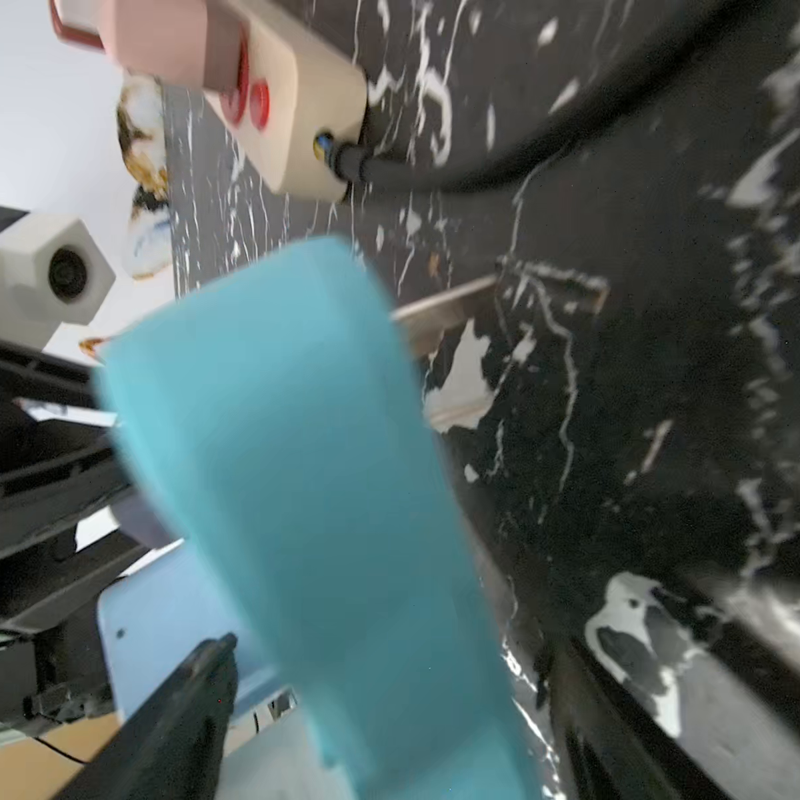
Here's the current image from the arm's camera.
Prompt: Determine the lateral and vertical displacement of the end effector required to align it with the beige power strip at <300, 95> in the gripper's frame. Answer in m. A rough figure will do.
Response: Move 0.03 m to the left and 0.11 m up.

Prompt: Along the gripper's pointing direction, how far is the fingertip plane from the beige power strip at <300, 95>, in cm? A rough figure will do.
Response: About 12 cm.

